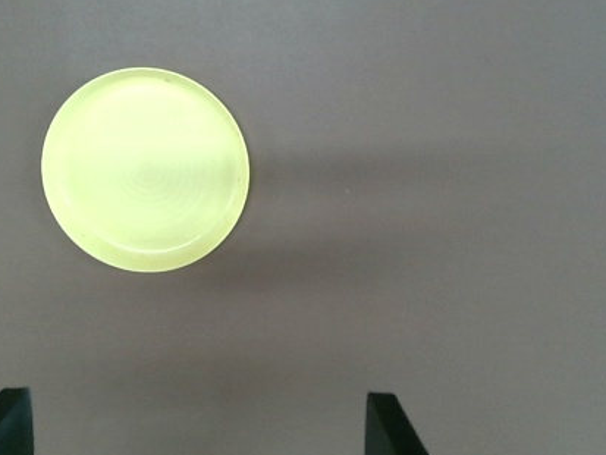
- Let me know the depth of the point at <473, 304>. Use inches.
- 23in.
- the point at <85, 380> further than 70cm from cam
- No.
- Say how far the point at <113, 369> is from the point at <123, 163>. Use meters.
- 0.21m.
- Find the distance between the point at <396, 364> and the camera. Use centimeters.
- 59cm.
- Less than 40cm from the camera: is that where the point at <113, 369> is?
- No.
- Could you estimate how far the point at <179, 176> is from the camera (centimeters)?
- 52cm.
